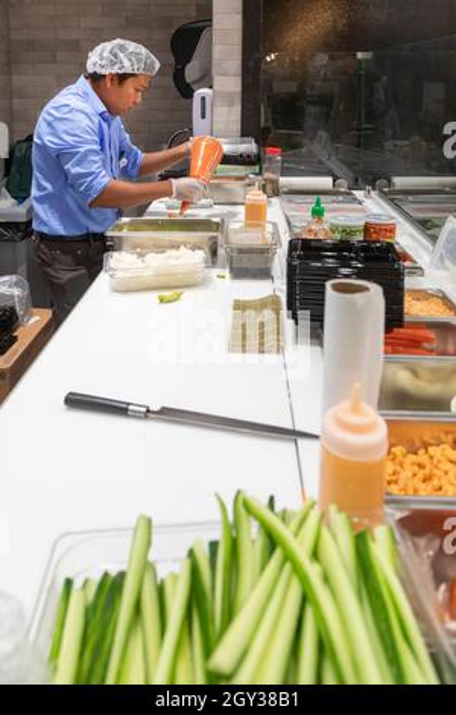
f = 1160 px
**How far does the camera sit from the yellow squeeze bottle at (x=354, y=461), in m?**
1.273

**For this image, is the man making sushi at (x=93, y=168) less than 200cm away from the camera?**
no

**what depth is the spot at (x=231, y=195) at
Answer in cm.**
390.9

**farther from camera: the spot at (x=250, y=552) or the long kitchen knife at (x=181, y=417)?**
long kitchen knife at (x=181, y=417)

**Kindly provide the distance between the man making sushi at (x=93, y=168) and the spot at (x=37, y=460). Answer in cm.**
155.7

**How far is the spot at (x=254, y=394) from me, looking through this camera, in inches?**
73.7

